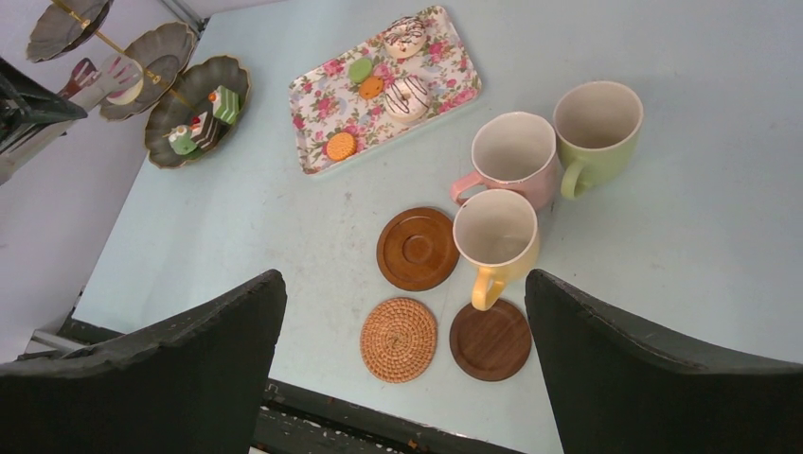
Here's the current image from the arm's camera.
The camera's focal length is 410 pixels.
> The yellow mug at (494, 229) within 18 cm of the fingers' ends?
no
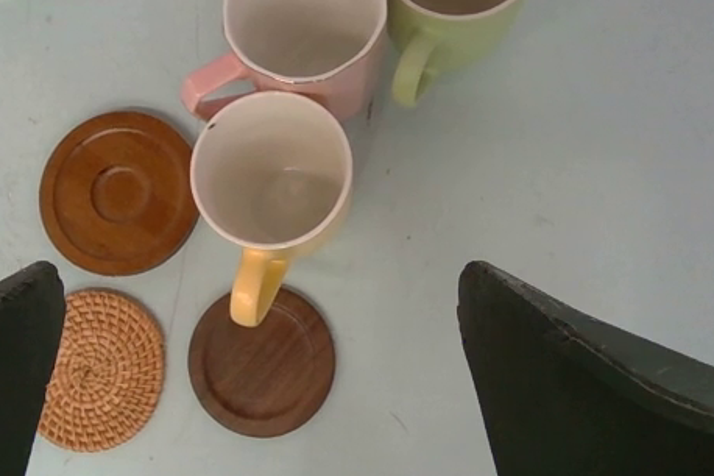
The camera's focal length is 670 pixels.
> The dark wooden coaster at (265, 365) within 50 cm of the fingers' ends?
yes
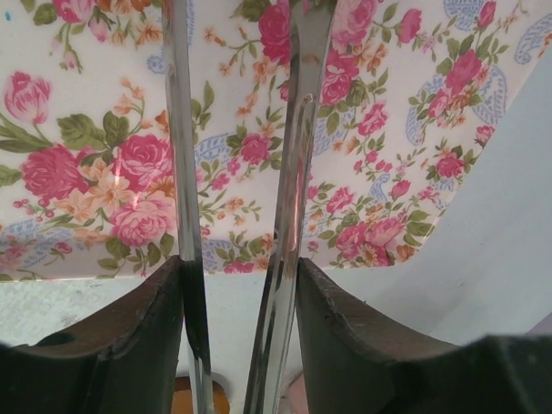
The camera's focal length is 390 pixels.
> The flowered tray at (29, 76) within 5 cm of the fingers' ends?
no
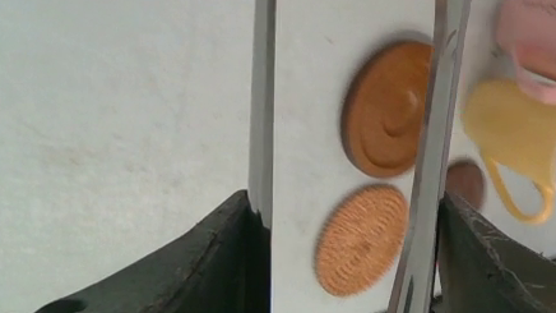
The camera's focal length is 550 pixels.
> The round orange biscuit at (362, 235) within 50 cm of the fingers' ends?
yes
